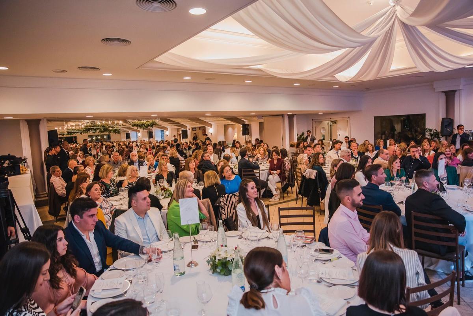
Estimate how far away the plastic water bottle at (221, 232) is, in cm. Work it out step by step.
Opposite edges: (221, 220), (221, 247)
True size ≈ 26.1 cm
Size in pixels = 247 − 220 = 27 px
Focal length ≈ 310 px
Depth = focal length × true size / size in pixels = 310 × 26.1 / 27 = 299.7 cm
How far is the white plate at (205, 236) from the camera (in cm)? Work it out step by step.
Opposite edges: (193, 236), (216, 236)
True size ≈ 25.7 cm
Size in pixels = 216 − 193 = 23 px
Depth = focal length × true size / size in pixels = 310 × 25.7 / 23 = 346.4 cm
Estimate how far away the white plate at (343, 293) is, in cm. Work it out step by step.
Opposite edges: (327, 289), (355, 295)
True size ≈ 20.2 cm
Size in pixels = √((355 − 327)² + (295 − 289)²) = 29 px
Depth = focal length × true size / size in pixels = 310 × 20.2 / 29 = 215.9 cm
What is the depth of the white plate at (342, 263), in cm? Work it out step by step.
Opposite edges: (332, 262), (354, 263)
True size ≈ 19.7 cm
Size in pixels = √((354 − 332)² + (263 − 262)²) = 22 px
Depth = focal length × true size / size in pixels = 310 × 19.7 / 22 = 277.6 cm
